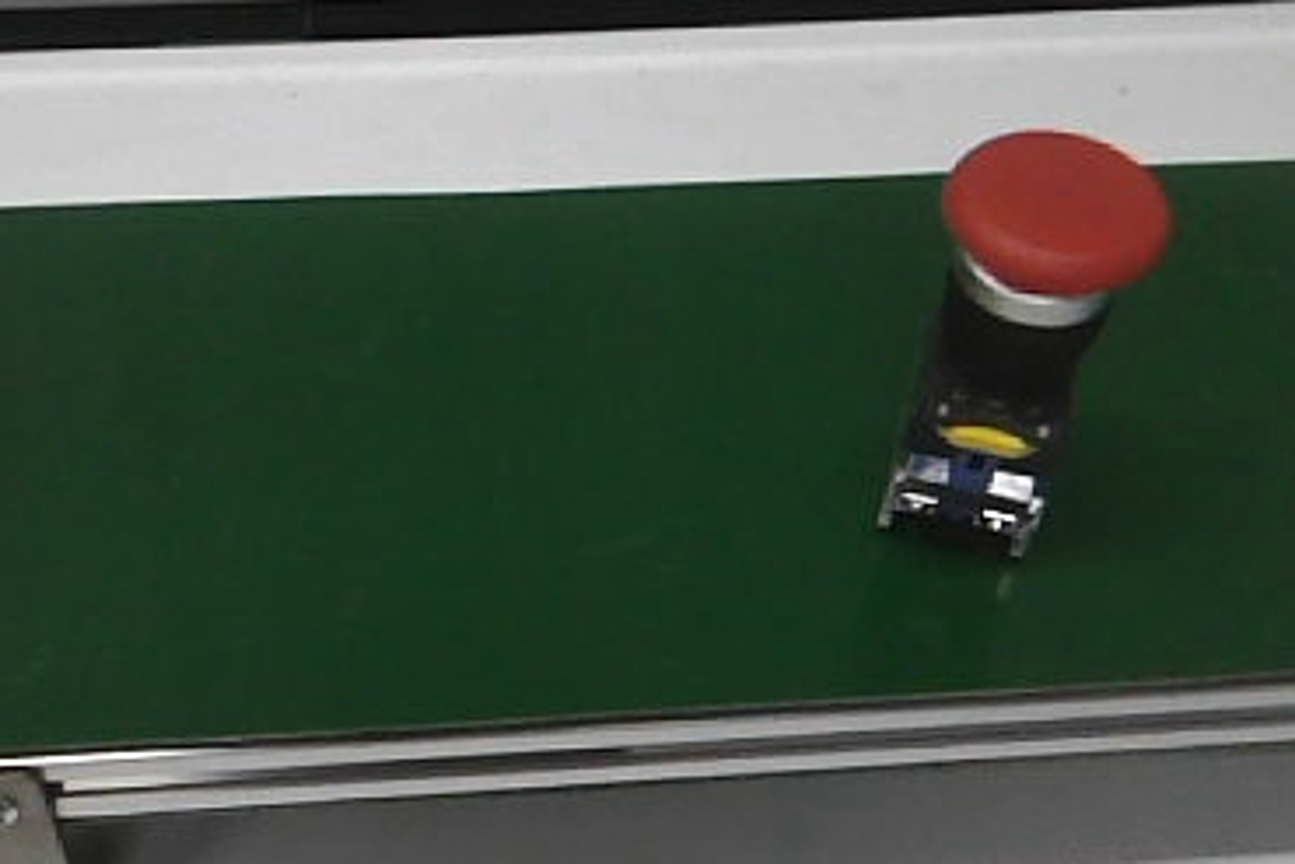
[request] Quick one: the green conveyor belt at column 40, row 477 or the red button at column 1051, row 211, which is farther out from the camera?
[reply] The green conveyor belt.
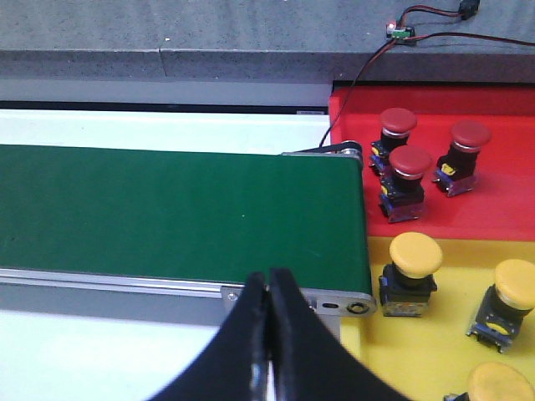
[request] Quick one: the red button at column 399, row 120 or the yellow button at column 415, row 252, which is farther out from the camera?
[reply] The red button.
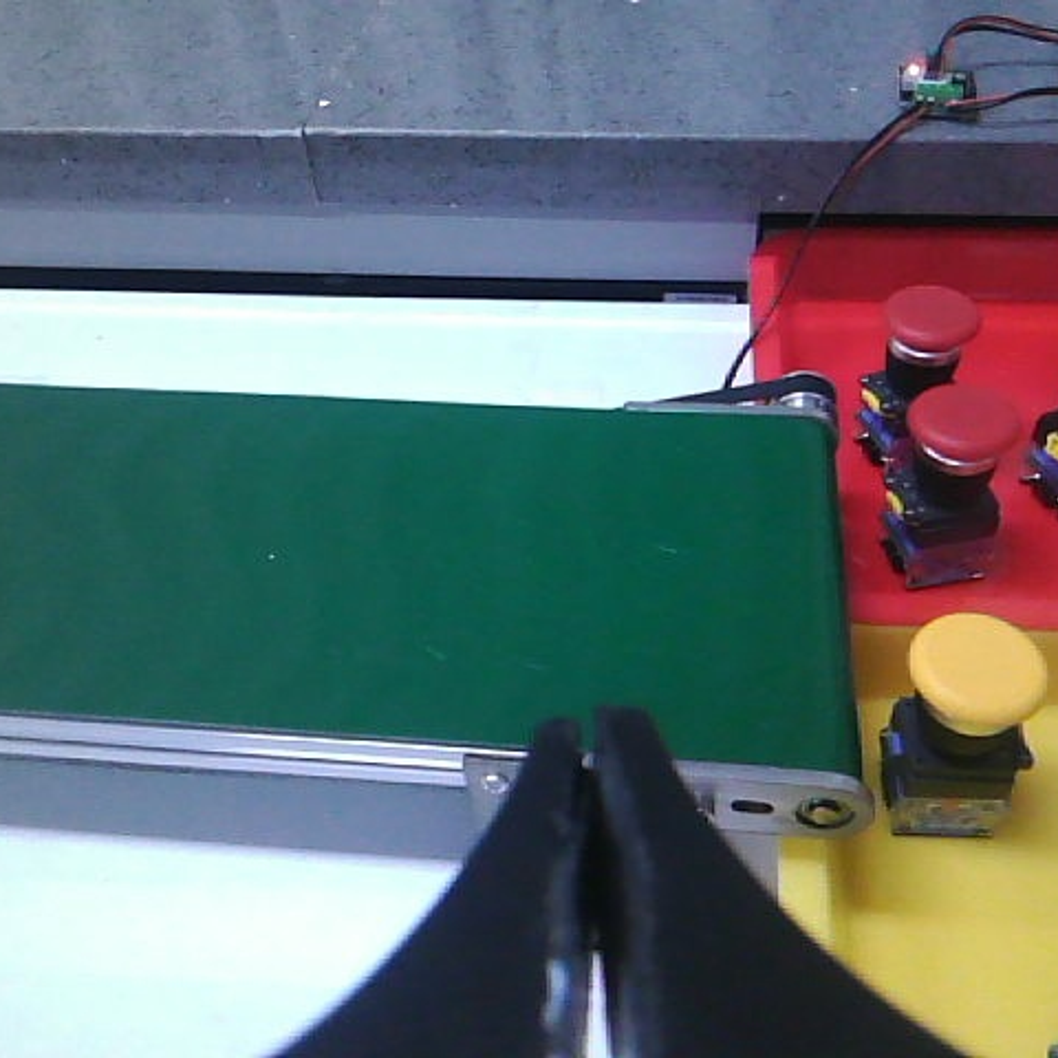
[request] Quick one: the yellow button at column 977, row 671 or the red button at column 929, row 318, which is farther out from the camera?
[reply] The red button.
